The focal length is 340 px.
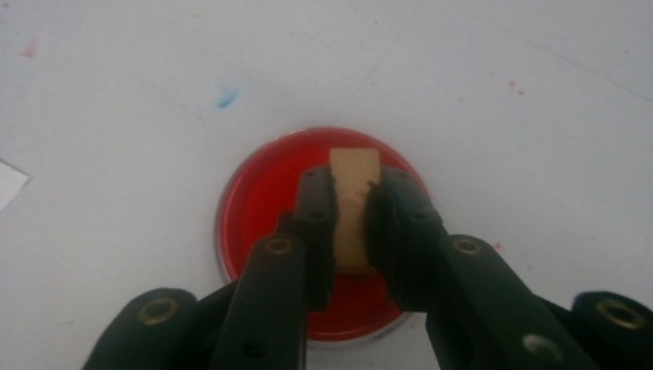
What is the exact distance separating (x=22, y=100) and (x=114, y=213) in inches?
2.78

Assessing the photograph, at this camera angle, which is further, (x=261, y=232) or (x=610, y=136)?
(x=610, y=136)

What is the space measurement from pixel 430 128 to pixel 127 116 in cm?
13.4

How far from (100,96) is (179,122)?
0.038m

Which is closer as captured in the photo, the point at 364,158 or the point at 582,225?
the point at 364,158

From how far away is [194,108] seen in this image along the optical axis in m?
0.148

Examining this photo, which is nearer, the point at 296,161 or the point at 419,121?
the point at 296,161

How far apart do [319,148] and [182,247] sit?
0.210 ft

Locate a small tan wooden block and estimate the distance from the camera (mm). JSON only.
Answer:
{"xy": [354, 202], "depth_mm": 96}

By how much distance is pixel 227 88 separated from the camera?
0.153 metres

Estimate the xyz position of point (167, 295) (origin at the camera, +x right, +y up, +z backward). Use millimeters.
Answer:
(-30, -21, -64)

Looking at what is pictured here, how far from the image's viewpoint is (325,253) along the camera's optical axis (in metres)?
0.077

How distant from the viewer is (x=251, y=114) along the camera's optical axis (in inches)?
5.85

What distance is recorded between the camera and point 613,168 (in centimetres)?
15.0

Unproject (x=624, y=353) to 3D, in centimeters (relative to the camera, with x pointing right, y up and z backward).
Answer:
(4.6, -2.6, -5.2)

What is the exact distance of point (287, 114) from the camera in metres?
0.150

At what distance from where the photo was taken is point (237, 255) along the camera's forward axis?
111mm

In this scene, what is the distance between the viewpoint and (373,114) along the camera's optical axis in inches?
6.01
